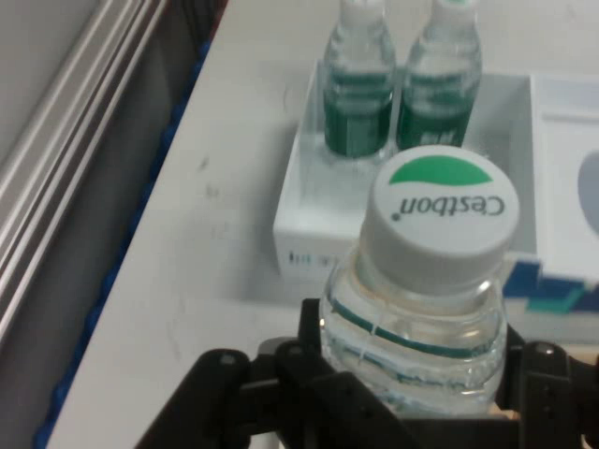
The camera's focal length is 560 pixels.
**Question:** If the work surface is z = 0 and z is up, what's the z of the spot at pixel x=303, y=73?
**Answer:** Approx. 0.0 cm.

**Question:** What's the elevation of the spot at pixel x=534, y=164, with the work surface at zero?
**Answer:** Approx. 7.5 cm.

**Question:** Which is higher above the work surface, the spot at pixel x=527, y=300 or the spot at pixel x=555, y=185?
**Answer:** The spot at pixel x=555, y=185.

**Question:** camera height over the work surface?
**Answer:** Approx. 43.6 cm.

